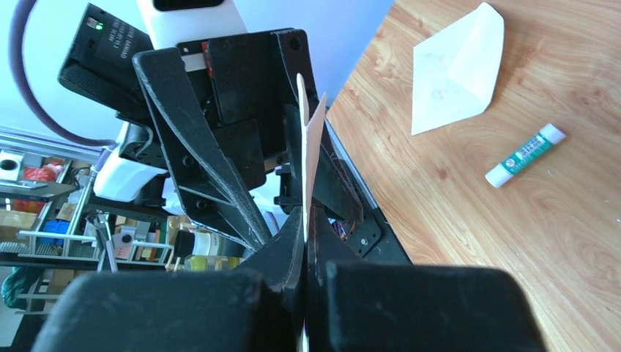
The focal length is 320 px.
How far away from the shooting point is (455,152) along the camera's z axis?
418 mm

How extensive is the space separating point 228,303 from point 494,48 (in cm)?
47.6

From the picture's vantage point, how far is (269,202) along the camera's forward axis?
490mm

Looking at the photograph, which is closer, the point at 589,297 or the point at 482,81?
the point at 589,297

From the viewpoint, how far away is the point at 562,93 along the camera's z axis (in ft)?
1.068

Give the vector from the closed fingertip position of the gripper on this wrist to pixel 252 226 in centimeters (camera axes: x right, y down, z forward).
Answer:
(-2.1, 0.8, 0.4)

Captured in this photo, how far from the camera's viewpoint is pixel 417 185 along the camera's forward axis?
462 millimetres

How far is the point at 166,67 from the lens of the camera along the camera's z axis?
0.507 ft

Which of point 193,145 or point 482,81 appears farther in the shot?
point 482,81

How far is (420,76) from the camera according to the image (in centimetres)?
50.4

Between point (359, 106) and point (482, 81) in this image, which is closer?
point (482, 81)

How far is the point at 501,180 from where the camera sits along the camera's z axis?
0.346 meters

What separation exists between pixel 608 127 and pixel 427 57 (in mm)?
271

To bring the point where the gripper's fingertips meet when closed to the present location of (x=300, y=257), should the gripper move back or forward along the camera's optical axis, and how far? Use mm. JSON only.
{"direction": "back", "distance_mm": 66}

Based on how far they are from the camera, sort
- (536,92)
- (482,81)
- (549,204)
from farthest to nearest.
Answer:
(482,81) > (536,92) > (549,204)

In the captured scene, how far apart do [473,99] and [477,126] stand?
0.129 ft

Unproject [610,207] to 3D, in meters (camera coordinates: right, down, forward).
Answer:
(0.267, 0.030, 0.275)

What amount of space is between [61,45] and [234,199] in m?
0.637

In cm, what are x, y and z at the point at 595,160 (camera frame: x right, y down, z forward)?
(26.9, -1.3, 29.0)

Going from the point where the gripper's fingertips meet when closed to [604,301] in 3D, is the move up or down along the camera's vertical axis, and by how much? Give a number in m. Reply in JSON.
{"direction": "down", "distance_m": 0.090}

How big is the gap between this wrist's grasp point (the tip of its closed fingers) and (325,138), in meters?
0.055

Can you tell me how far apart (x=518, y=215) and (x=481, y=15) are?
0.280 m

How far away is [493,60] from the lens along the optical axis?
39.7 cm

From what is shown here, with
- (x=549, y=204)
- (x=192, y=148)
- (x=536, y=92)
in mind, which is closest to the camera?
(x=192, y=148)

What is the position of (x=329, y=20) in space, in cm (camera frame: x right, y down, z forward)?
(4.7, -31.9, 64.9)

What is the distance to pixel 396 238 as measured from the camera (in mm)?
476

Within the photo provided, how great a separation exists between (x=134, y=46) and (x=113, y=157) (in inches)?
7.77
